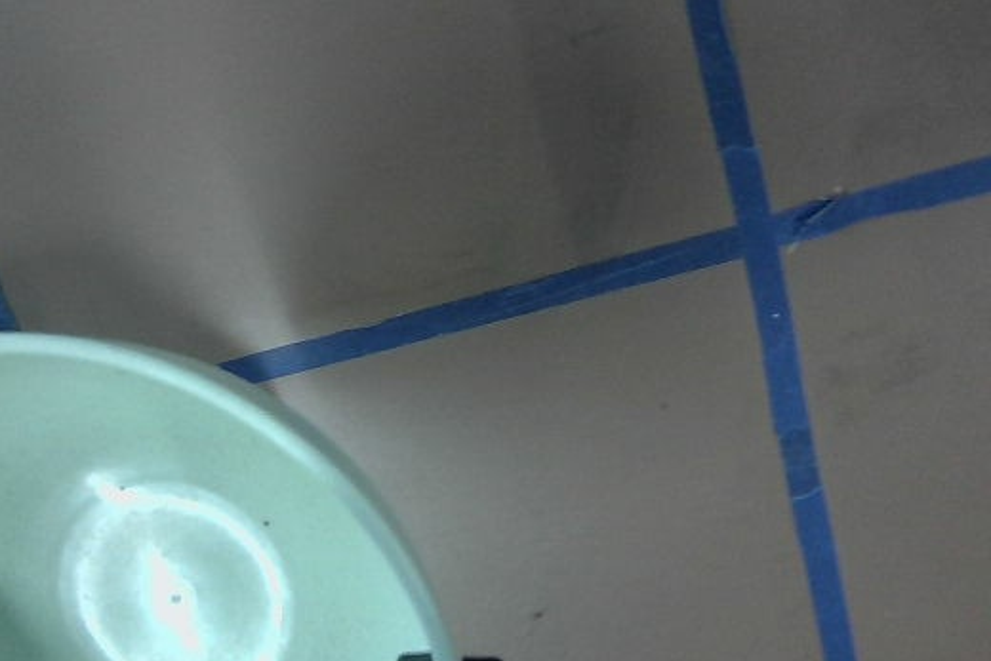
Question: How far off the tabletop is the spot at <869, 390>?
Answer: It's 0.0 centimeters up.

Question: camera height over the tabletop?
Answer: The camera is at 27.7 centimeters.

